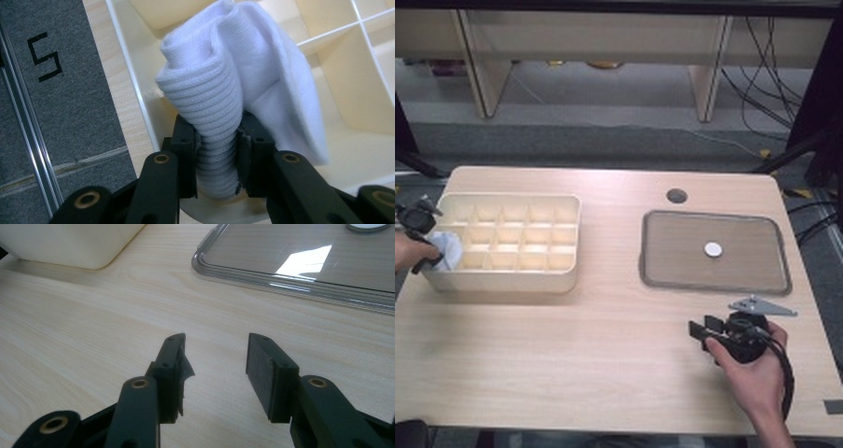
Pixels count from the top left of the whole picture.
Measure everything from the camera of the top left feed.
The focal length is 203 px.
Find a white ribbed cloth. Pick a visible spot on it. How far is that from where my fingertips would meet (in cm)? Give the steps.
Where the fingertips would meet: pixel (214, 125), depth: about 11.4 cm
White ribbed cloth: pixel (233, 98), depth: about 8.5 cm
Forward = object depth - fingertip depth = 8.5 - 11.4 = -2.9 cm
Right of the fingertips: about 0.5 cm
Down from the fingertips: about -1.3 cm
Distance = sqrt(forward^2 + right^2 + down^2) = sqrt((-2.9)^2 + 0.5^2 + (-1.3)^2) = 3.2 cm
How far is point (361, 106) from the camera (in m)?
0.12
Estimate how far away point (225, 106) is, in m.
0.08
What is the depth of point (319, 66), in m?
0.15
